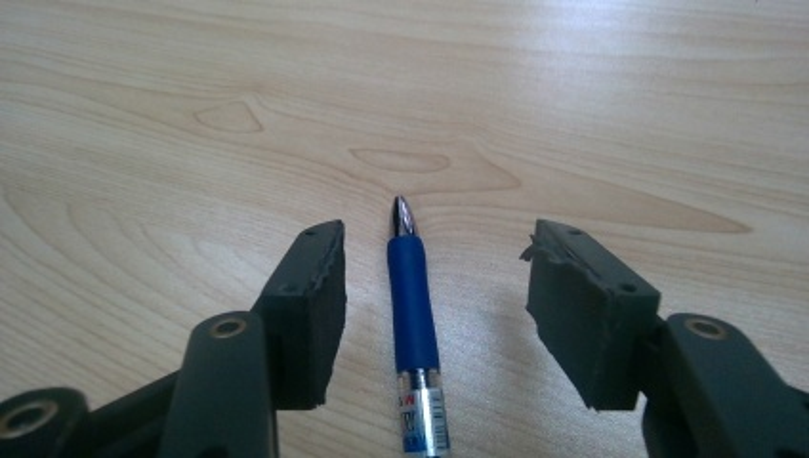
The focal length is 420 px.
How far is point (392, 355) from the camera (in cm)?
12.0
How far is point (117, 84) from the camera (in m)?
0.179
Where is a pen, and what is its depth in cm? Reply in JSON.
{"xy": [426, 434], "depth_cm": 10.3}
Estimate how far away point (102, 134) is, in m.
0.166
